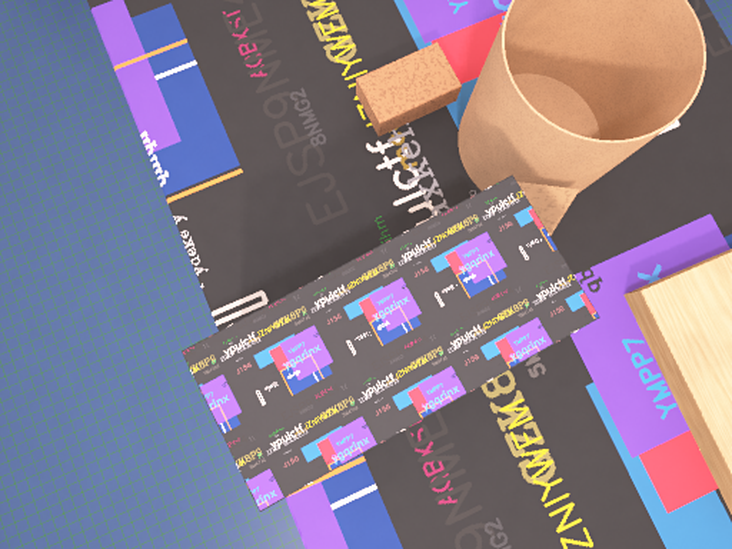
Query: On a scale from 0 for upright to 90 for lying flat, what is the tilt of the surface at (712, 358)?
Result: 90°
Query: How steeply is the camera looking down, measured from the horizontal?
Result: 81°
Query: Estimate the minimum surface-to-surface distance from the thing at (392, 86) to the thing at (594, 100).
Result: 1.1 cm
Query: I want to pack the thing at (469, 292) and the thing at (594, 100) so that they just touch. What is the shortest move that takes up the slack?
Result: 3.9 cm
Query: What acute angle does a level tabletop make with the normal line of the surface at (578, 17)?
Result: 0°
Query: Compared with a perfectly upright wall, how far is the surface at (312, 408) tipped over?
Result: 90°
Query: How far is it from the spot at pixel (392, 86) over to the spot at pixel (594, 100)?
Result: 17.1 cm
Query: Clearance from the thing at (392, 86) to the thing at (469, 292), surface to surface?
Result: 10.8 cm
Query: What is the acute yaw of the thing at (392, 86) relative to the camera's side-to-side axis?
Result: 26°
